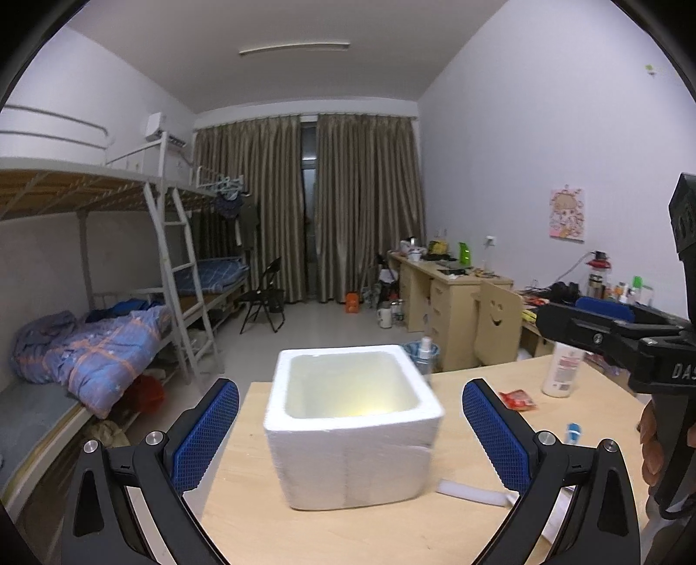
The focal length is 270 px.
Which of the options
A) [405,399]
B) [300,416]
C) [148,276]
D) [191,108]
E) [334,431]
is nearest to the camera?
[334,431]

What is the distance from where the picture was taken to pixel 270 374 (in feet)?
6.375

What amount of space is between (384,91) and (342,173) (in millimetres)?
1434

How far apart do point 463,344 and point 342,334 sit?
4.150 ft

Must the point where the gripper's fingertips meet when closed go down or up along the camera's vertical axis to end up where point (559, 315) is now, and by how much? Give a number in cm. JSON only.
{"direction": "up", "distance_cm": 2.8}

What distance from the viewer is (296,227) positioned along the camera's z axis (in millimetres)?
3450

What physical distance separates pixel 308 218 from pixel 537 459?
3.824 meters

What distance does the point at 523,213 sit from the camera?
4.997 feet

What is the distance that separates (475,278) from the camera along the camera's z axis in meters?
1.728

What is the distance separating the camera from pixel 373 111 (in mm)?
3117

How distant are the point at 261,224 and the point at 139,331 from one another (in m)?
2.641

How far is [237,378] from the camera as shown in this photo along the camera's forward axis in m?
1.845

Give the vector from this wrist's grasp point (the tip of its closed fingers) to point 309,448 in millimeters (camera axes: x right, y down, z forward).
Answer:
(-38, 104, 95)

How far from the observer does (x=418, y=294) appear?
2565mm

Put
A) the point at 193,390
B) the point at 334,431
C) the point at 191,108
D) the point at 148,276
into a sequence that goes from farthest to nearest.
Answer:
1. the point at 191,108
2. the point at 148,276
3. the point at 193,390
4. the point at 334,431

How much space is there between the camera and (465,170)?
2.233 m

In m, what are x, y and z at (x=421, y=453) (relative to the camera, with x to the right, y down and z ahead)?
(0.077, 0.163, 0.248)

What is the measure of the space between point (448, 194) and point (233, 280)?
8.845ft

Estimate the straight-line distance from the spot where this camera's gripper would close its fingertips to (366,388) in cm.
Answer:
27.5

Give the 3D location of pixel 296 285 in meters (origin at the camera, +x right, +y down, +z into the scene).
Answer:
(-0.734, -0.228, 3.635)

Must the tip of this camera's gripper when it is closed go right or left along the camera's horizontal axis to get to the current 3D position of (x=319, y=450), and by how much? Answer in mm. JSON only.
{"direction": "left", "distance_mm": 29}

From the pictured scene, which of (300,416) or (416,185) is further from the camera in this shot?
(416,185)

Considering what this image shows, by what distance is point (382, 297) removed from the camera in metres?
3.247

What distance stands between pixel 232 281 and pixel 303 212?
1342 mm

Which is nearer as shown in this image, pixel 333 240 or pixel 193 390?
pixel 193 390

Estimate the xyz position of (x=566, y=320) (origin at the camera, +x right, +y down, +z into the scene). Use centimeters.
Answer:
(10.2, 0.8, 9.5)

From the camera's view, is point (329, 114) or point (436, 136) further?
point (329, 114)
